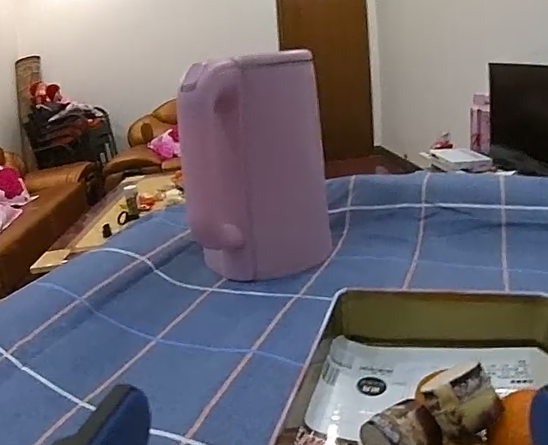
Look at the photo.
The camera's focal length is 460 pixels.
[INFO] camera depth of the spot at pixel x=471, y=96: 256 cm
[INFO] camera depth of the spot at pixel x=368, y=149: 455 cm
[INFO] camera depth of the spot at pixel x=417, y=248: 46 cm
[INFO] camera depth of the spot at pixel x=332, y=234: 53 cm
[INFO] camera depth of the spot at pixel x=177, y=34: 402 cm
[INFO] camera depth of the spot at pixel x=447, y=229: 47 cm
